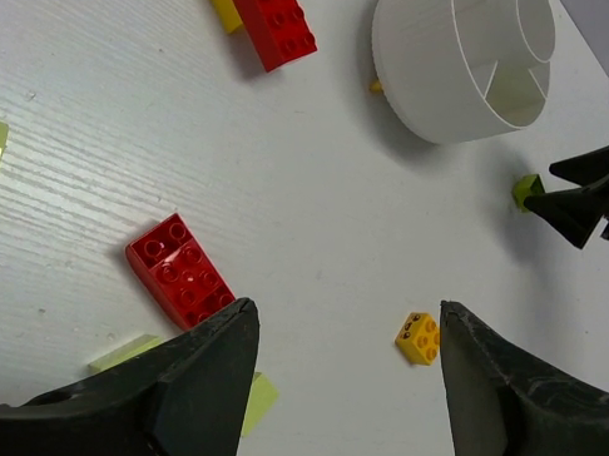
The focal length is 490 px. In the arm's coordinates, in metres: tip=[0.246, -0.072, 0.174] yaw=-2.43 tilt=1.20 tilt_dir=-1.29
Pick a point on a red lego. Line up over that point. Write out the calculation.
Red lego: at (167, 258)
Going straight down, the gripper lands at: (131, 313)
Error right in the picture ≈ 0.009 m
Error up in the picture ≈ 0.028 m
Picture right, in the arm's axes = (cos(yaw), sin(yaw)) = (cos(-2.43), sin(-2.43)) = (-0.757, -0.653)
Picture up, in the arm's axes = (-sin(yaw), cos(yaw)) = (0.653, -0.757)
Move = error right × picture right + error up × picture up = 0.009 × (-0.757, -0.653) + 0.028 × (0.653, -0.757) = (0.011, -0.027) m
New position = tip + move = (0.246, -0.072) + (0.011, -0.027) = (0.257, -0.099) m
Distance to move = √(0.011² + (-0.027)²) = 0.029 m
Lined up before moving (within 0.02 m)? 0.029 ≥ 0.02, so no
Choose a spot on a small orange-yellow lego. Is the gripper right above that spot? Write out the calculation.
Small orange-yellow lego: at (417, 340)
Going straight down, the gripper lands at: (131, 313)
Error right in the picture ≈ 0.220 m
Error up in the picture ≈ -0.021 m
Picture right, in the arm's axes = (cos(yaw), sin(yaw)) = (cos(-2.43), sin(-2.43)) = (-0.757, -0.653)
Picture up, in the arm's axes = (-sin(yaw), cos(yaw)) = (0.653, -0.757)
Move = error right × picture right + error up × picture up = 0.220 × (-0.757, -0.653) + (-0.021) × (0.653, -0.757) = (-0.180, -0.128) m
New position = tip + move = (0.246, -0.072) + (-0.180, -0.128) = (0.066, -0.200) m
Distance to move = √((-0.180)² + (-0.128)²) = 0.221 m
Lined up (within 0.02 m)? 0.221 ≥ 0.02, so no
